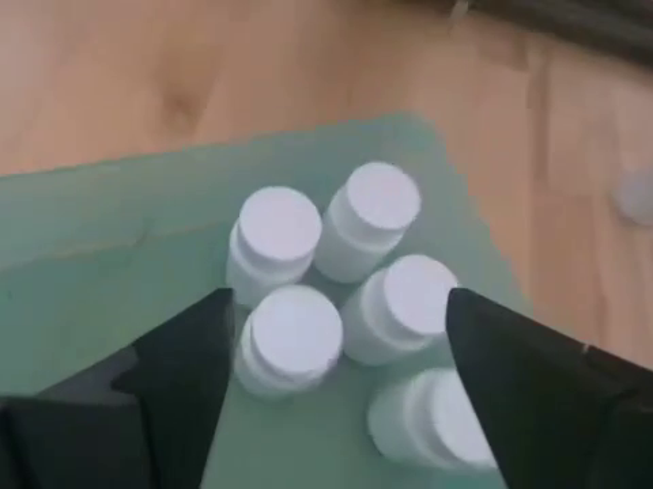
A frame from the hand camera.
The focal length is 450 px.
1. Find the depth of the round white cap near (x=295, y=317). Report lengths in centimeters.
The round white cap near (x=295, y=317) sits about 17.3 cm away.
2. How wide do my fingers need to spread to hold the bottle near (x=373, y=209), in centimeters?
Somewhere near 3.7 cm.
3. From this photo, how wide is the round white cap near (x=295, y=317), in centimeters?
About 3.5 cm.
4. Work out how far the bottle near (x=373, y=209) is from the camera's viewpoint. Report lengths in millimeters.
It's about 200 mm away.
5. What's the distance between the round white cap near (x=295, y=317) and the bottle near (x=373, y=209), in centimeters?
Estimated: 6.2 cm.
